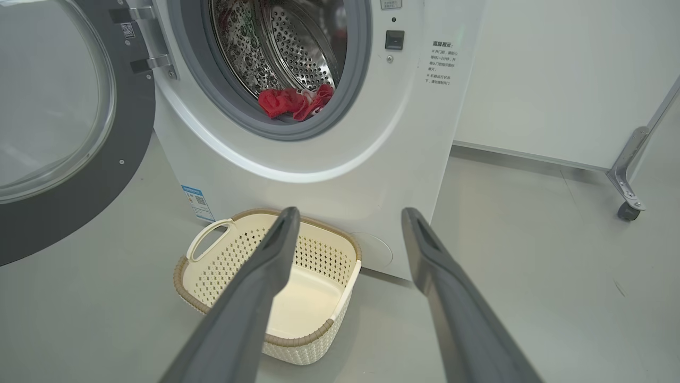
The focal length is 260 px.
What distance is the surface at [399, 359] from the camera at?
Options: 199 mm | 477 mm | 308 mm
477 mm

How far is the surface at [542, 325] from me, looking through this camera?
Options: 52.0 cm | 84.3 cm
52.0 cm

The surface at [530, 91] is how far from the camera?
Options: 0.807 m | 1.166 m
0.807 m

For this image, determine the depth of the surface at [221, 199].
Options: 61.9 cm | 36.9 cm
61.9 cm

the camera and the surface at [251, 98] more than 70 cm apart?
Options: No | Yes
No

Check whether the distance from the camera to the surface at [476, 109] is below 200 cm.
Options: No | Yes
Yes

